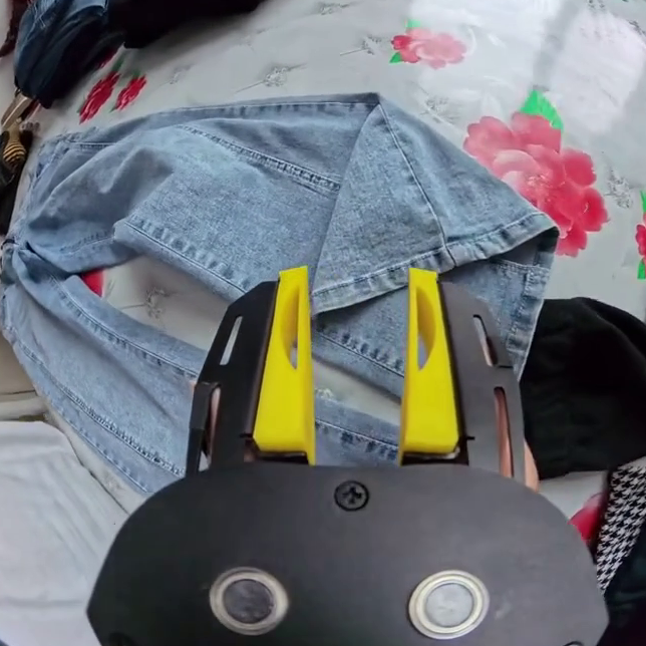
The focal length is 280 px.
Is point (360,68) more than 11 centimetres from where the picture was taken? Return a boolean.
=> true
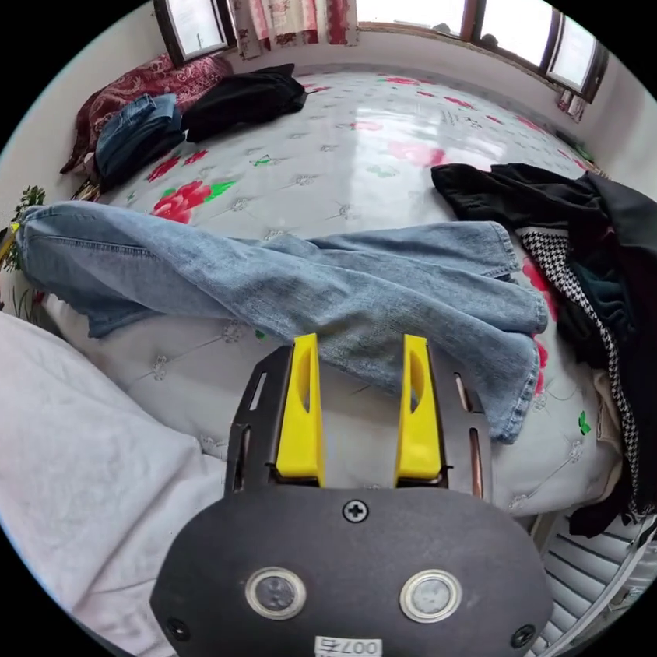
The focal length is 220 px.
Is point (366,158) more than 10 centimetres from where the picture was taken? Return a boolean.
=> true
